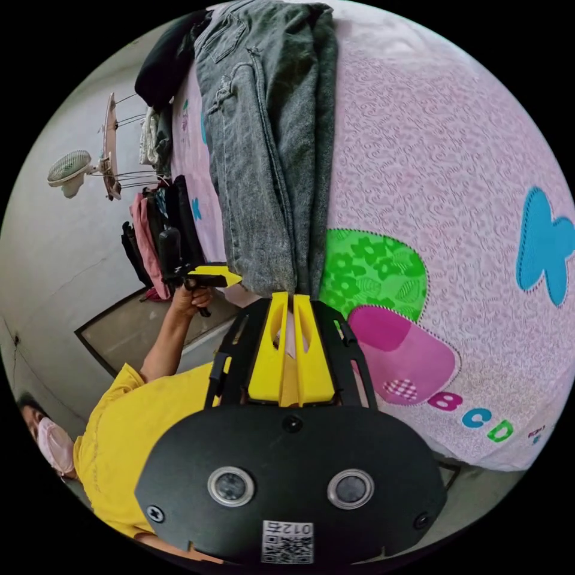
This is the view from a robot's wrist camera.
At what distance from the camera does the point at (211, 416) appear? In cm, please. 4.3
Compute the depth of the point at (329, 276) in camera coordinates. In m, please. 0.190
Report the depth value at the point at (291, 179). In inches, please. 5.4
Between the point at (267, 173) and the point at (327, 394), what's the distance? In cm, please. 17.6
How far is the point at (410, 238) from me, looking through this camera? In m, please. 0.108
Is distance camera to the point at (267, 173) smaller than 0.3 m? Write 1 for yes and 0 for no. 1
